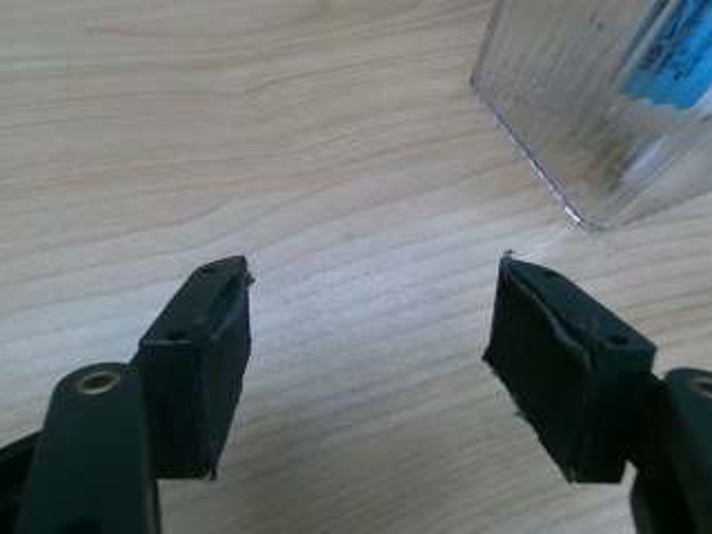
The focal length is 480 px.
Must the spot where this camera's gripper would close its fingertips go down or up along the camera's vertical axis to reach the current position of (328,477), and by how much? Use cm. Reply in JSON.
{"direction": "down", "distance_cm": 4.4}

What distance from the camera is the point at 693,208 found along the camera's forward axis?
0.18m

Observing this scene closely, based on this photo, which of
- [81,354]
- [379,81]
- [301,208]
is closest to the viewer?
[81,354]

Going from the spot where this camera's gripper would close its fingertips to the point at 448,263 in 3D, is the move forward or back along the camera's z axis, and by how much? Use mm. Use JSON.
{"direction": "forward", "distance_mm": 38}

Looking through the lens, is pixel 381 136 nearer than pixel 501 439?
No

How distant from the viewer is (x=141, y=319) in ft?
0.42

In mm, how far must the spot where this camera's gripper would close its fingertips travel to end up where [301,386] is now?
32

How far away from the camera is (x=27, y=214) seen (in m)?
0.14

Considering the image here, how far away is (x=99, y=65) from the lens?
172mm

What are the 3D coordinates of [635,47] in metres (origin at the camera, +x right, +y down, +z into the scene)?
(0.070, -0.055, 0.125)

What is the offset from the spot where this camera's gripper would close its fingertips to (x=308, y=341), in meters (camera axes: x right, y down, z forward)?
(-0.016, 0.013, 0.019)

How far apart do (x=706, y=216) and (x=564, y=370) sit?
137 mm

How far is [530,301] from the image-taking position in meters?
0.09

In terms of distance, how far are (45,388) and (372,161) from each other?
0.390 ft

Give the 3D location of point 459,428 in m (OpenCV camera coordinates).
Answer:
(0.027, 0.042, 0.128)

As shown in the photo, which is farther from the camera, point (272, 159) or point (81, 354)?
point (272, 159)

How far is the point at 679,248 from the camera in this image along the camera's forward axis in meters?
0.17

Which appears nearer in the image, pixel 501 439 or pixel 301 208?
pixel 501 439

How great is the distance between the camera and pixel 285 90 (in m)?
0.18

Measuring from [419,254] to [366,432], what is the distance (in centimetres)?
5.6

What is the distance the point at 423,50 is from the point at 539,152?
68 mm

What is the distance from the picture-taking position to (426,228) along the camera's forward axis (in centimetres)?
15.7

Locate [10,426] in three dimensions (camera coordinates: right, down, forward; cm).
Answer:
(-8.5, 3.9, 11.2)

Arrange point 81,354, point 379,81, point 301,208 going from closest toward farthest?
point 81,354 < point 301,208 < point 379,81

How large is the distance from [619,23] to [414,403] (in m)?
0.11

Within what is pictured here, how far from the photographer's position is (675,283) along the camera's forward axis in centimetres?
15.9

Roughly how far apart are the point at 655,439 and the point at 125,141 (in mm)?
162
